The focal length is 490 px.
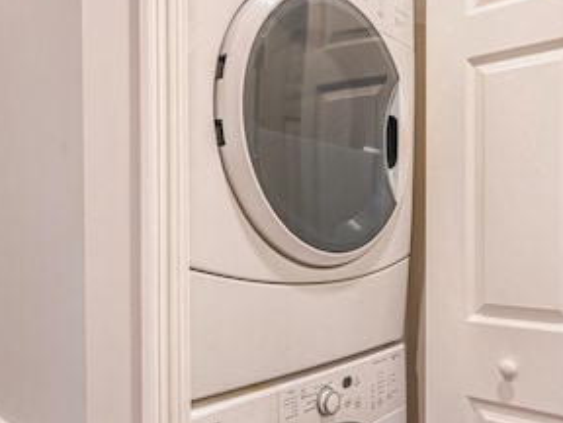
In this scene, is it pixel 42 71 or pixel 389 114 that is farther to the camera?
pixel 389 114

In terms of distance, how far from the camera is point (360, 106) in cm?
106

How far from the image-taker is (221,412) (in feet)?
2.60

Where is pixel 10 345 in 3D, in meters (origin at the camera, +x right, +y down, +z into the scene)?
(-0.43, 0.22, 0.85)

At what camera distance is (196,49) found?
0.78 metres

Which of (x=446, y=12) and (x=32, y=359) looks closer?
(x=32, y=359)

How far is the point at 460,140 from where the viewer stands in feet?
3.86

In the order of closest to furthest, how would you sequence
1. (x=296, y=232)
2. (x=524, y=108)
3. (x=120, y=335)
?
(x=120, y=335)
(x=296, y=232)
(x=524, y=108)

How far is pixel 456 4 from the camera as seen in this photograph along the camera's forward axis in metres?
1.19

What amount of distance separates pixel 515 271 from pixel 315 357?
1.65 feet

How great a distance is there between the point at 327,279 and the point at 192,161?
1.26 ft

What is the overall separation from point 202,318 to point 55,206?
259mm

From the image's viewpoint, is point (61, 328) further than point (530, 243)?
No

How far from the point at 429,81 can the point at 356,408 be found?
817 mm

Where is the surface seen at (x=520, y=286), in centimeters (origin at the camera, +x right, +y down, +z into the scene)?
(55, 17, 106)

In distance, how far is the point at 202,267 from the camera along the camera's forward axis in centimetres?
78

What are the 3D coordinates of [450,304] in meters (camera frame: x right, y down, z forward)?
(0.43, 0.24, 1.19)

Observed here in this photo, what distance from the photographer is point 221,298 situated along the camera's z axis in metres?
0.80

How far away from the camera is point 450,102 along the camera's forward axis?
47.1 inches

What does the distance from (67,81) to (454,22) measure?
3.00 ft

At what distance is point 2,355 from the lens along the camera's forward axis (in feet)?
2.87

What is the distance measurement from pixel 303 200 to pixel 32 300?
1.53ft

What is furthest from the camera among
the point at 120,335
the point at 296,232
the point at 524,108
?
the point at 524,108
